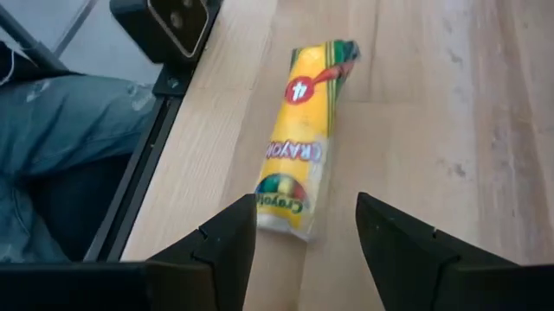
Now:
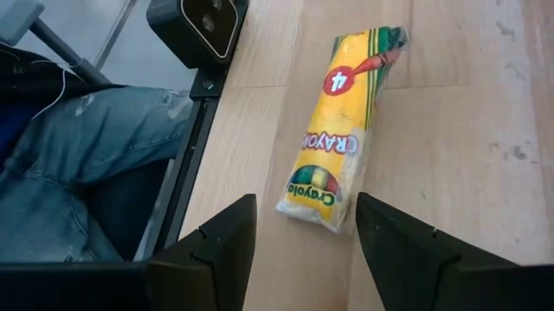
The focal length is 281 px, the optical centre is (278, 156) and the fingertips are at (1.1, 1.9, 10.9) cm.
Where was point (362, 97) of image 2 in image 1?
[323, 106]
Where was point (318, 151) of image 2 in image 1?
[282, 159]
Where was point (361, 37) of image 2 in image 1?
[318, 49]
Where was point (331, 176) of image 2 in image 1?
[298, 184]
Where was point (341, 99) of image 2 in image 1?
[303, 108]
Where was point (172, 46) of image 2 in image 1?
[137, 38]
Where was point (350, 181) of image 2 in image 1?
[316, 188]
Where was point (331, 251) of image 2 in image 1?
[289, 260]
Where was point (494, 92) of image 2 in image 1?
[443, 112]
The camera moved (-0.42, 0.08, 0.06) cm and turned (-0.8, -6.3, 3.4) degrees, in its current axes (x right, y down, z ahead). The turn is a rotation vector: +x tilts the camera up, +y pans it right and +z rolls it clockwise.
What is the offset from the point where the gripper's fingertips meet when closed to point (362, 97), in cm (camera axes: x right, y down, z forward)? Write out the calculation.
Same point in image 1: (323, 106)
Lens distortion: small
Corrected for the turn = (323, 106) rotated by (0.8, 6.3, -3.4) degrees = (352, 97)
Parallax in x = 352 - 362 = -10 px
Pixels from centre = 352 - 278 = 74 px
Depth = (focal length * move right - pixels from centre * move ahead) / parallax = (281 * (-0.42) - 74 * 0.06) / (-10) = (-118.02 - 4.44) / (-10) = -122.46 / (-10) = 12.2 cm
Right of the camera = (x - centre x) * depth / focal length = (362 - 278) * 12.2 / 281 = 3.6 cm
Down from the camera = (y - centre y) * depth / focal length = (97 - 156) * 12.2 / 281 = -2.6 cm
From the fingertips = (right, down, depth) - fingertips = (3.6, -2.6, 12.2) - (1.1, 1.9, 10.9) = (2.5, -4.5, 1.3) cm
Between the fingers? no
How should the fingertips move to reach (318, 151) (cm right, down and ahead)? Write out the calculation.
Same point in image 1: (282, 159)
Lens distortion: small
Corrected for the turn = (282, 159) rotated by (0.8, 6.3, -3.4) degrees = (313, 154)
Parallax in x = 313 - 318 = -5 px, too small to triangulate
Depth: about 11.8 cm
Right of the camera = (x - centre x) * depth / focal length = (318 - 278) * 11.8 / 281 = 1.7 cm
Down from the camera = (y - centre y) * depth / focal length = (151 - 156) * 11.8 / 281 = -0.2 cm
From the fingertips = (right, down, depth) - fingertips = (1.7, -0.2, 11.8) - (1.1, 1.9, 10.9) = (0.6, -2.1, 0.9) cm
Between the fingers? no
